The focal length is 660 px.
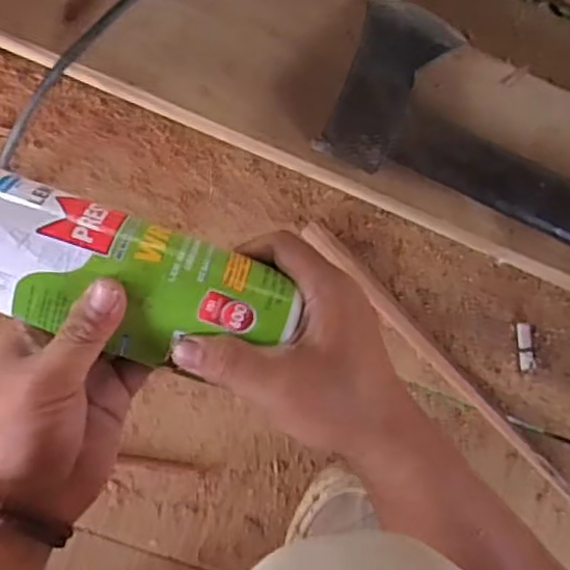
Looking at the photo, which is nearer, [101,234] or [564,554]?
[101,234]

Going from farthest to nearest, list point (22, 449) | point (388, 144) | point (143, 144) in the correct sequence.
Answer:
point (143, 144), point (388, 144), point (22, 449)

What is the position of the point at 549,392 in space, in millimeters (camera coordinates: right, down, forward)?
(220, 89, 547)

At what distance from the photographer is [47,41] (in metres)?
0.424

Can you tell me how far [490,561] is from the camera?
332 mm

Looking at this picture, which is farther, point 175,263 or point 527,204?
point 527,204

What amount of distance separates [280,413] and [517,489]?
326mm

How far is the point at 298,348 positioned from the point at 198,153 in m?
0.253

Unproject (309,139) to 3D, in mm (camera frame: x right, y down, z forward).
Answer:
(17, -97, 432)

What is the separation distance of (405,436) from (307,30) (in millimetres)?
271

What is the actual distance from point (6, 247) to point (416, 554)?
221mm

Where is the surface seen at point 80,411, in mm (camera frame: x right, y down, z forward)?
(-99, 61, 328)

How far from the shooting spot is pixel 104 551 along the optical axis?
20.65 inches

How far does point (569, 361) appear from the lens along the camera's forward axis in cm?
55.0

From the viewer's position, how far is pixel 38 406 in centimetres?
31.1

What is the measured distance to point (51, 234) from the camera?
310 mm

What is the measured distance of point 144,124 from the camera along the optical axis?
1.679 ft

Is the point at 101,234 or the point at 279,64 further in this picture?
the point at 279,64

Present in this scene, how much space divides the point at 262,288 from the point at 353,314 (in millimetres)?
48

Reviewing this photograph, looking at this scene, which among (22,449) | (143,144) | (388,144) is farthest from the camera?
(143,144)

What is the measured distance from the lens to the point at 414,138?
1.394 ft

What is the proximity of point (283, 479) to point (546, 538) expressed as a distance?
225 mm

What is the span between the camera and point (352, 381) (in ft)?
1.058
